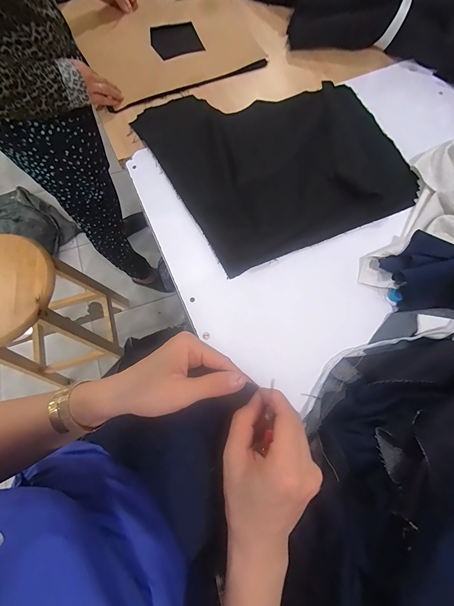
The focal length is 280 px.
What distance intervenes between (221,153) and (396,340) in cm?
45.0

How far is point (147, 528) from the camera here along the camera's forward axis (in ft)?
1.000

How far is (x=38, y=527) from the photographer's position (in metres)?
0.185

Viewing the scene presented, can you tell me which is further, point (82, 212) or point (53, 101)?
point (82, 212)

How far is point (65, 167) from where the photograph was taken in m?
0.672

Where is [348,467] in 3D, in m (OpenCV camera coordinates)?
(0.142, 0.193, 0.329)

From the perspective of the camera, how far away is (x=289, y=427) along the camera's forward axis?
0.208 m

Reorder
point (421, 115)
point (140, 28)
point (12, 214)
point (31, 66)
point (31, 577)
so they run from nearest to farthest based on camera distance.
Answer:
point (31, 577) → point (31, 66) → point (421, 115) → point (140, 28) → point (12, 214)

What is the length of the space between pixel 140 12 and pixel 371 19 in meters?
0.554

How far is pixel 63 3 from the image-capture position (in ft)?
2.330

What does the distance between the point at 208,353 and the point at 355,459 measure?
233 mm

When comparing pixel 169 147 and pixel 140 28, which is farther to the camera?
pixel 140 28

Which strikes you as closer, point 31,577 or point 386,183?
point 31,577

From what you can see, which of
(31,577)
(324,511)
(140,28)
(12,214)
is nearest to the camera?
(31,577)

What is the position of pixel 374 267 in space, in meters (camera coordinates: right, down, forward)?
(0.249, -0.061, 0.474)

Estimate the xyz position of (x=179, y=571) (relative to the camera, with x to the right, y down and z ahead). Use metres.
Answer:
(-0.050, 0.281, 0.294)

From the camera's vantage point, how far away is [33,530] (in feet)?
0.596

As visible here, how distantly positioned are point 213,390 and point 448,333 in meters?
0.367

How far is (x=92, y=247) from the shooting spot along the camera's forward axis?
1.335 m

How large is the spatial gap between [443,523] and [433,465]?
0.050 meters

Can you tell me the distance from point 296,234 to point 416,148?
1.061ft

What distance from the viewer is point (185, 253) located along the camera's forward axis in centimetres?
49.7

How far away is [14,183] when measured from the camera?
1.364m
